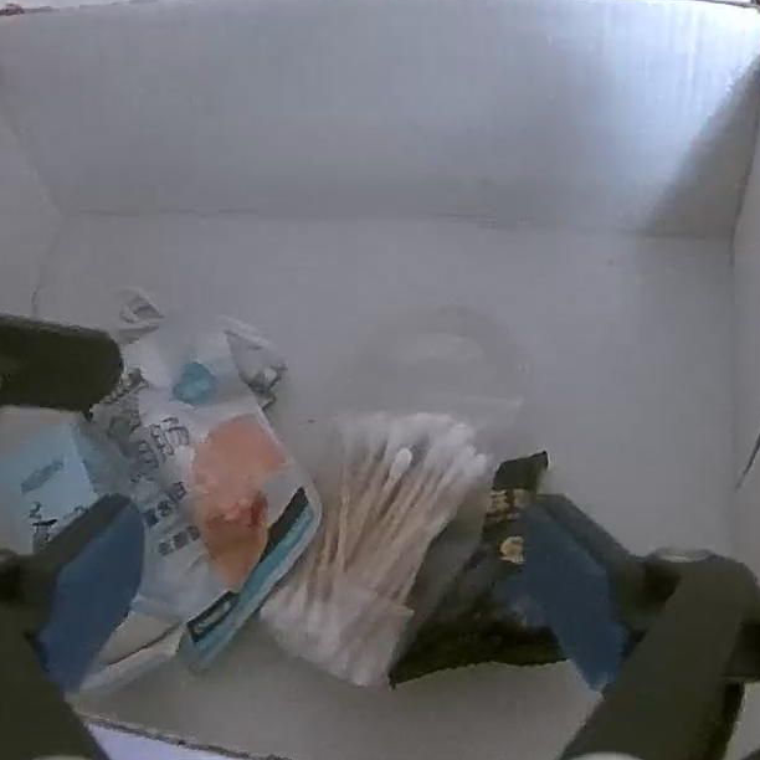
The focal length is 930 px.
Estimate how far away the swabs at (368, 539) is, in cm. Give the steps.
Physical size ~ 7.3 cm
Endpoints: (308, 662), (430, 413)
Size in pixels = sqrt((430 - 308)**2 + (662 - 413)**2) = 277 px
Distance from the camera = focal length * physical size / size in pixels = 930 * 7.3 / 277 = 24.5 cm
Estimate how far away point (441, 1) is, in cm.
25.9
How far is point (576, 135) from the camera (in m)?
0.286
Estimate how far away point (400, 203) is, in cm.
32.9
